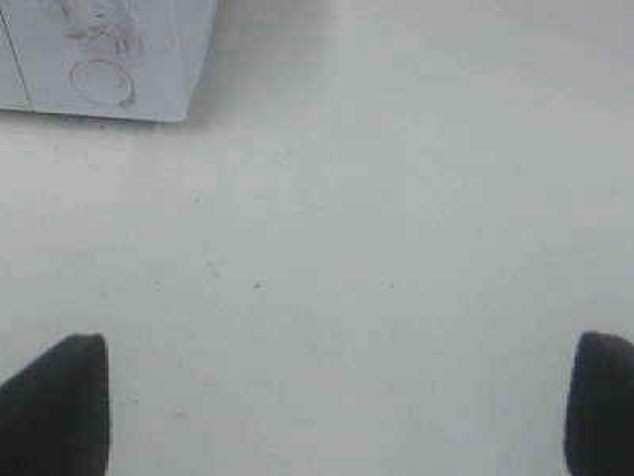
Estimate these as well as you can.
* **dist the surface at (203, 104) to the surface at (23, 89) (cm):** 10.9
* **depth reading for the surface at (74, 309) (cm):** 42.9
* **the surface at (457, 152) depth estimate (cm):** 50.6
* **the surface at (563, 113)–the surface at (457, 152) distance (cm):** 8.6
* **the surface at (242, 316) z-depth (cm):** 43.0
